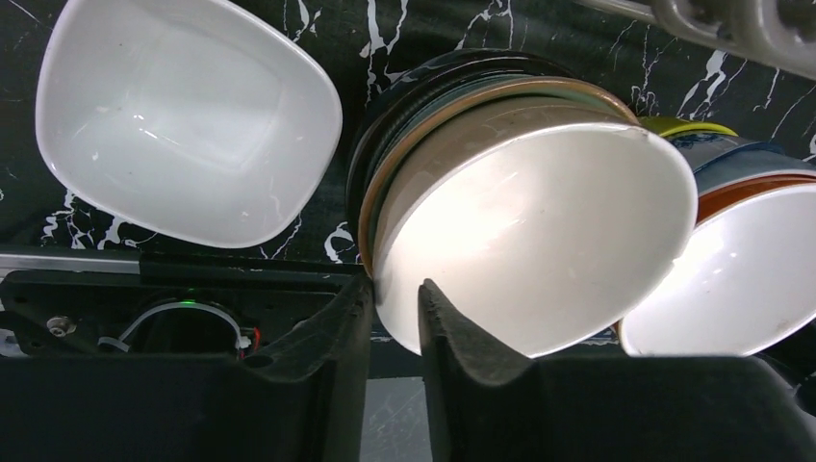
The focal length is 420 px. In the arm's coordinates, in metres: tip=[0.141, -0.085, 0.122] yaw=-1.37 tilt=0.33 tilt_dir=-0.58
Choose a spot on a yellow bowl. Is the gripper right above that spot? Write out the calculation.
Yellow bowl: at (667, 125)
Where the gripper would land: (393, 284)
Error right in the picture: about 0.162 m
Error up in the picture: about 0.020 m
Picture right, in the arm's axes = (cos(yaw), sin(yaw)) = (cos(-1.37), sin(-1.37)) = (0.199, -0.980)
Picture up, in the arm's axes = (-sin(yaw), cos(yaw)) = (0.980, 0.199)
Move = error right * picture right + error up * picture up = 0.162 * (0.199, -0.980) + 0.020 * (0.980, 0.199) = (0.052, -0.155) m
New position = tip + move = (0.141, -0.085) + (0.052, -0.155) = (0.193, -0.240) m
Distance to move = sqrt(0.052^2 + (-0.155)^2) = 0.163 m
Lined up (within 0.02 m)? 0.163 >= 0.02, so no
